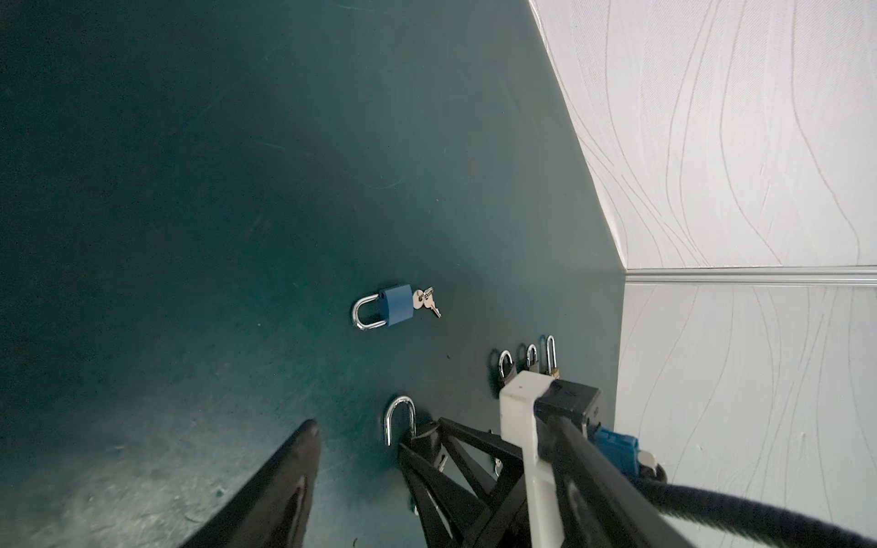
The gripper backs away from the blue padlock at (394, 299) by moving to the right.
The displacement taking the key at (427, 293) to the blue padlock at (394, 299), expressed in the camera's left/right, up/down and forward/back, is 2.3 cm left, 0.1 cm down and 3.7 cm back.
